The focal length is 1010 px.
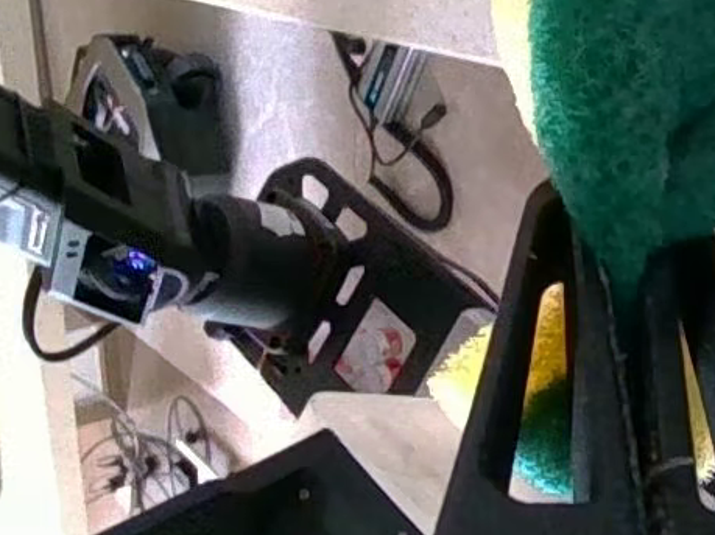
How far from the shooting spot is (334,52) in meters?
2.08

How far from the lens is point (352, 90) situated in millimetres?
2022

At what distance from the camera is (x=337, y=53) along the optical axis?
6.784 feet

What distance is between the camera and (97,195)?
0.59m

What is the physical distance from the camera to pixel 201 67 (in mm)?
2462

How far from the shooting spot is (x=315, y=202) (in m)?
0.74

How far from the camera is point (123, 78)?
2.39 m

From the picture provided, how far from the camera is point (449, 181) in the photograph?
1.88m

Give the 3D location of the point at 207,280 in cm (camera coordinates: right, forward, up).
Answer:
(-9.1, 65.6, -0.8)

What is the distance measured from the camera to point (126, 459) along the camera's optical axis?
137.58 inches

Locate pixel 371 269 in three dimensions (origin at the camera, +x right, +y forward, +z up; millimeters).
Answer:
(12, 693, -2)
